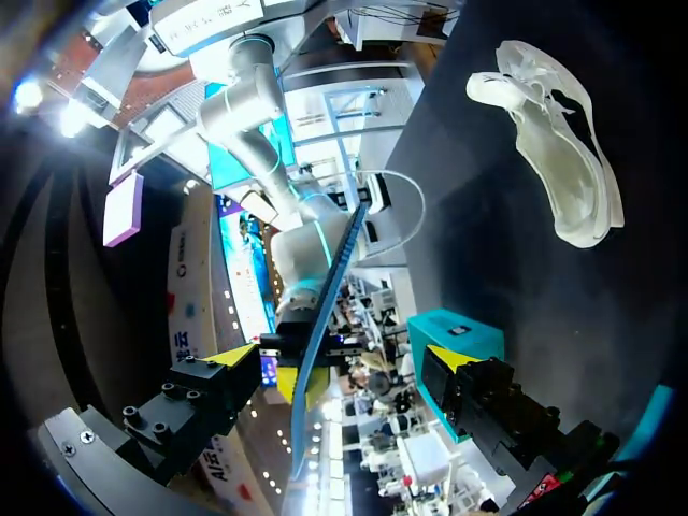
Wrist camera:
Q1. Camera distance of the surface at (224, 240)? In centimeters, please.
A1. 573.9 cm or so.

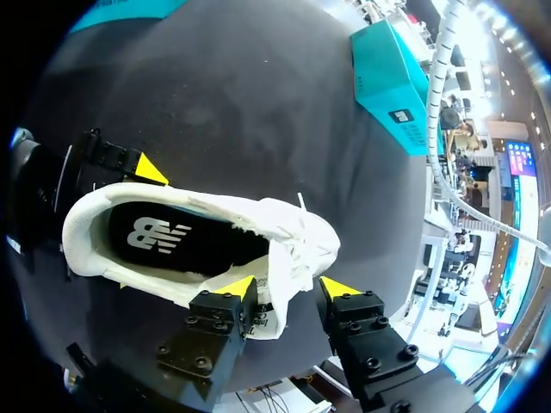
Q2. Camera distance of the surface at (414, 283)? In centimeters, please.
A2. 232.0 cm or so.

